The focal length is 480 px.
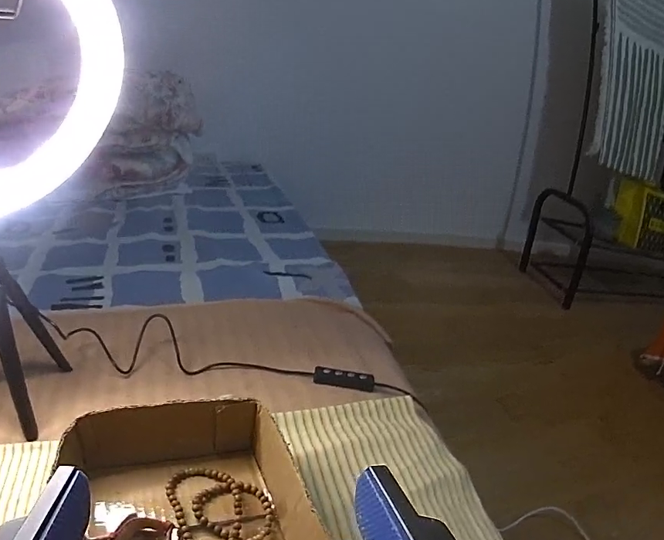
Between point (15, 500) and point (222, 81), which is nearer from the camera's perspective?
point (15, 500)

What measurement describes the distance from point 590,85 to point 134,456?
1.83 meters

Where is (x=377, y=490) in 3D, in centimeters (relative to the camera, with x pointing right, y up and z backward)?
(1.3, -5.1, -10.3)

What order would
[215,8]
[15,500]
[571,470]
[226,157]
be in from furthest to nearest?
[226,157]
[215,8]
[571,470]
[15,500]

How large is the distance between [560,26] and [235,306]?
6.573ft

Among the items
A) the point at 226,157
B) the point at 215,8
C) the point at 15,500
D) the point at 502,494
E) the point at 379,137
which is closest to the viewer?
the point at 15,500

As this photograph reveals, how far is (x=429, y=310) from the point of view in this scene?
1479 mm

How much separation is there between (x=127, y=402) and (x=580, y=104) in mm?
2251

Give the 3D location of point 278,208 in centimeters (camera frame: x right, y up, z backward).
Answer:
(-12.8, 15.0, -116.0)

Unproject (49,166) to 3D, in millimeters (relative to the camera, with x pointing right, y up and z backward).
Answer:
(-230, 96, -344)

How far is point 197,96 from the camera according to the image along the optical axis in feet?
4.99

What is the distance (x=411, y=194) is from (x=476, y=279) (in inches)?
16.77

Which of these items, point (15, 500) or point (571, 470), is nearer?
point (15, 500)

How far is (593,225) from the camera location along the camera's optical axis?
5.168 feet

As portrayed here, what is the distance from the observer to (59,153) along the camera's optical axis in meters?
0.34

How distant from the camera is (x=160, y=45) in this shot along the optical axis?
4.606 feet

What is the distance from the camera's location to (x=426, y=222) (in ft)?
6.51

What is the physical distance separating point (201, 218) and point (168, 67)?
0.75 metres

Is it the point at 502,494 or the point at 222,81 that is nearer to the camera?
the point at 502,494

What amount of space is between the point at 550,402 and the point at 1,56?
1290 millimetres

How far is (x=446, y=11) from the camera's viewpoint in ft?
5.33

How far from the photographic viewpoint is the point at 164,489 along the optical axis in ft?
1.12

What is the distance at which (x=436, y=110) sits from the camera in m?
1.79
